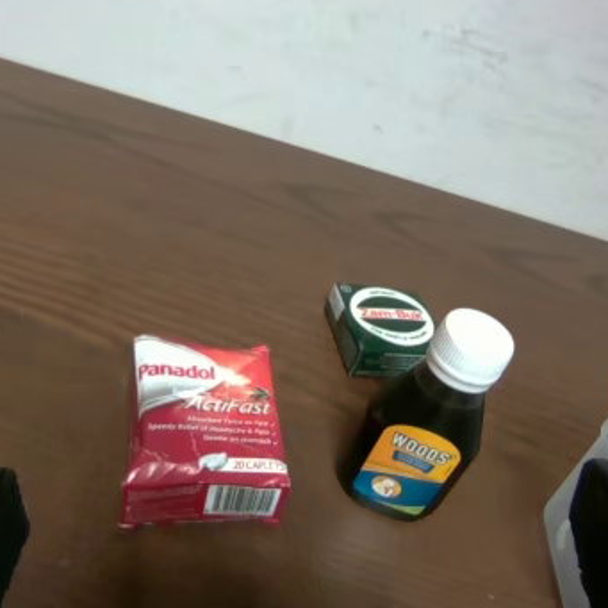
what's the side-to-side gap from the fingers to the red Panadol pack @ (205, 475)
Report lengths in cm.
Roughly 3.2 cm to the left.
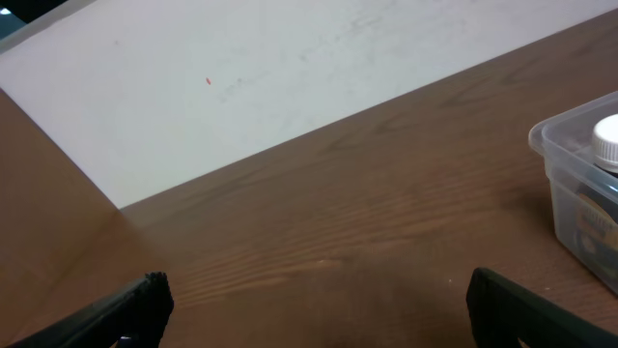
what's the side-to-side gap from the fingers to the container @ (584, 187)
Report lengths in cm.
Roughly 16.2 cm to the right.
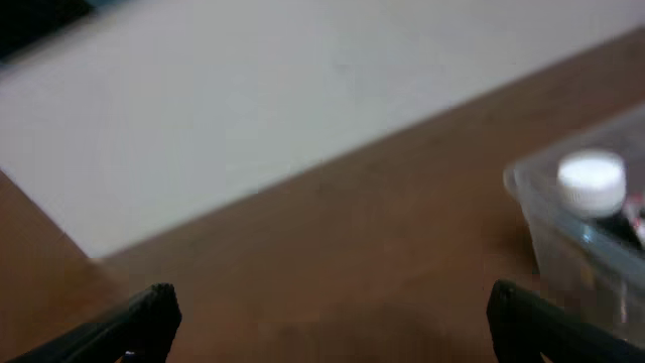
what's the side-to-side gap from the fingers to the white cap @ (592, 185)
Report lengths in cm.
Roughly 14.4 cm to the right.
